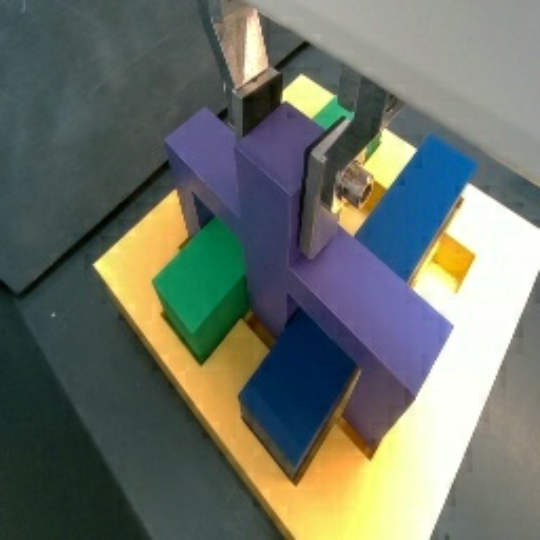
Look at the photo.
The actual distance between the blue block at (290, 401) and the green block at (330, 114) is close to seventeen centimetres.
